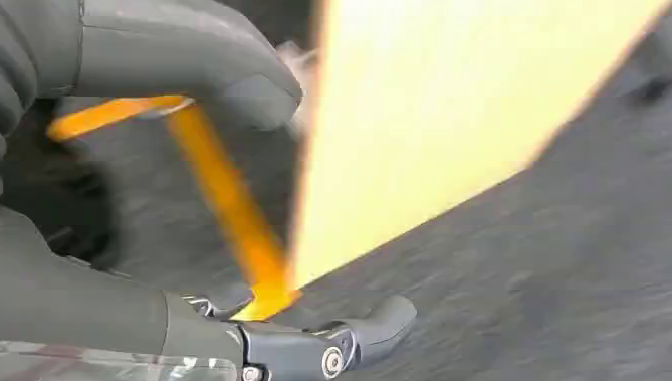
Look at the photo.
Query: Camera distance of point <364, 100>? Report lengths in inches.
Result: Roughly 16.1 in.
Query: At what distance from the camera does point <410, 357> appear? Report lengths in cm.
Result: Roughly 70.6 cm.
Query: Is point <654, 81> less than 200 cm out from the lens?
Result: Yes.
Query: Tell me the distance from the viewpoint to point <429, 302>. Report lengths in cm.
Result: Roughly 76.6 cm.
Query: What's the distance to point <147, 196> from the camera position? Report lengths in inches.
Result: Roughly 31.3 in.
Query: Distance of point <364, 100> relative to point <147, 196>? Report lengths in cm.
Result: Roughly 55.3 cm.
